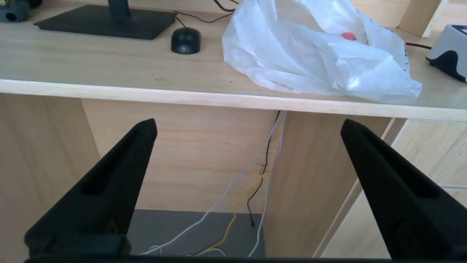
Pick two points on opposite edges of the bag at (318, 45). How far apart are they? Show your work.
Actual span ~ 27.7 cm
Edges: (223, 36), (406, 55)
Apparent span = sqrt((406 - 223)**2 + (55 - 36)**2) = 184 px
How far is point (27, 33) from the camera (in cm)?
42.6
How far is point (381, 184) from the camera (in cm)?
9.4
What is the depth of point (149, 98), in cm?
31.0
